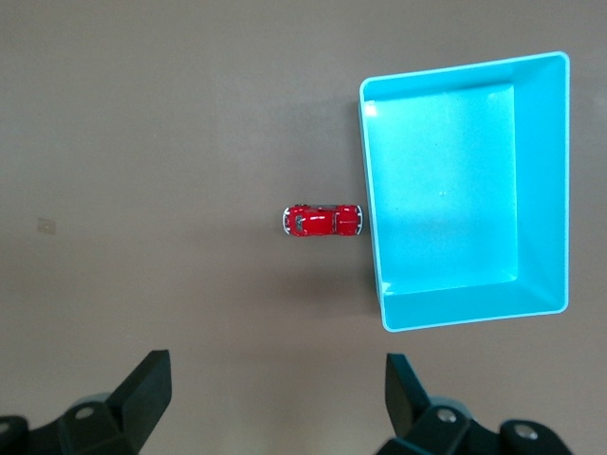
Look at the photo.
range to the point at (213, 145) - 54.1 cm.
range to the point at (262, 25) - 50.9 cm.
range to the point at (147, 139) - 54.1 cm.
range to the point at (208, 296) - 58.4 cm.
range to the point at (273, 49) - 51.5 cm.
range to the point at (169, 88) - 52.7 cm.
